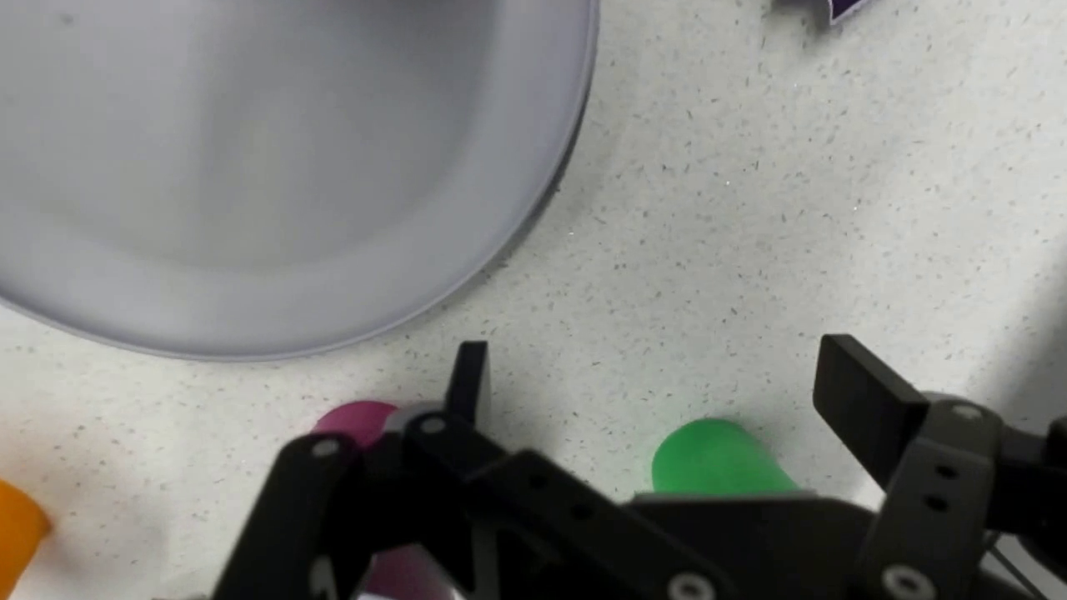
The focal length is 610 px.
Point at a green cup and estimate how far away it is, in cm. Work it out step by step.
Location: (713, 459)
Edge pixels: (655, 455), (774, 459)
Size in pixels = √((774 − 655)² + (459 − 455)²) = 119 px
True size ≈ 5.7 cm
Distance = focal length × true size ÷ size in pixels = 610 × 5.7 ÷ 119 = 29.2 cm
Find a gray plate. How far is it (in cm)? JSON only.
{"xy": [291, 209], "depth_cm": 23.7}
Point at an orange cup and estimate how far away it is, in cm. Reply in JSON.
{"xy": [17, 529], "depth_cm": 26.7}
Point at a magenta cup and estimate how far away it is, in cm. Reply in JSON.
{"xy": [358, 420], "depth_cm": 26.6}
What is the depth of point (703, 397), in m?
0.308
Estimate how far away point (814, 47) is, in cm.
24.2
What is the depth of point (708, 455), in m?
0.289
